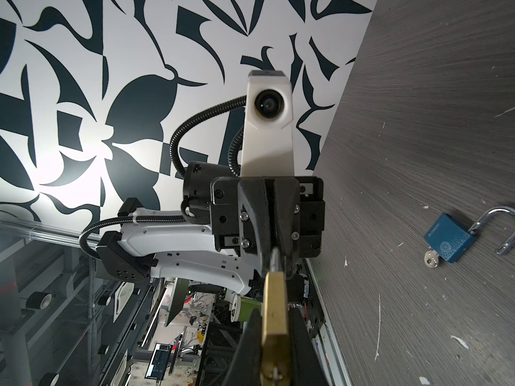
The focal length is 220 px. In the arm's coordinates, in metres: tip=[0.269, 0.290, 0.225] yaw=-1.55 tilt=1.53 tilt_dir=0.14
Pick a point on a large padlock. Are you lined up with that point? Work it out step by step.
Large padlock: pixel (448, 237)
Where the gripper would land if lowered vertically: right of the image
Gap right in the image ~ 0.003 m
Gap up in the image ~ 0.110 m
Image right, in the arm's axes = (cos(yaw), sin(yaw)) = (cos(-1.55), sin(-1.55)) = (0.021, -1.000)
Image up, in the arm's axes = (-sin(yaw), cos(yaw)) = (1.000, 0.021)
Move = gap right * image right + gap up * image up = 0.003 * (0.021, -1.000) + 0.110 * (1.000, 0.021) = (0.110, -0.001) m
New position = tip + move = (0.269, 0.290) + (0.110, -0.001) = (0.379, 0.289) m
Length of the move = sqrt(0.110**2 + (-0.001)**2) = 0.110 m
Lined up (within 0.02 m)? 0.110 >= 0.02, so no
